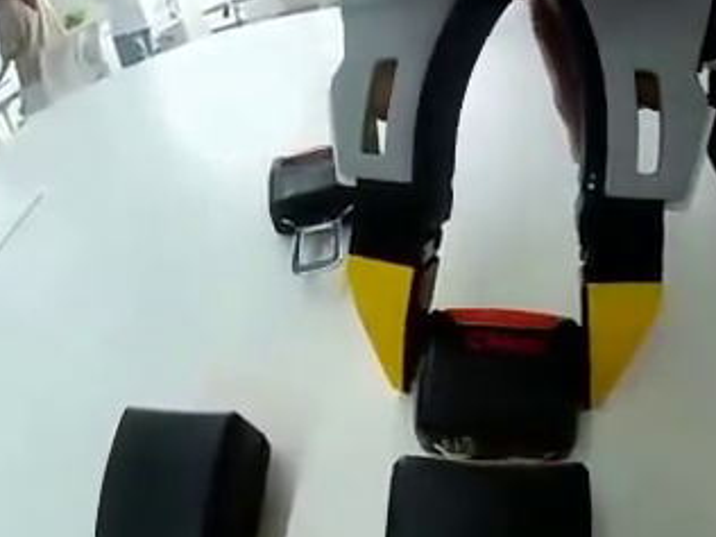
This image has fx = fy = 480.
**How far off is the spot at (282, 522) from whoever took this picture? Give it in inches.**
Roughly 5 inches from the viewpoint.

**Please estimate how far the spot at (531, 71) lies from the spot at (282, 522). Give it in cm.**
roughly 35 centimetres

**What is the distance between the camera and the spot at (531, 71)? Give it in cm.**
The spot at (531, 71) sits about 34 centimetres away.

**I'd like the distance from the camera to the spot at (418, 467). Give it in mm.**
101 millimetres.

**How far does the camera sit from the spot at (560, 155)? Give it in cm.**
The depth is 24 centimetres.

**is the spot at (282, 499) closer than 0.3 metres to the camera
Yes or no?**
Yes.

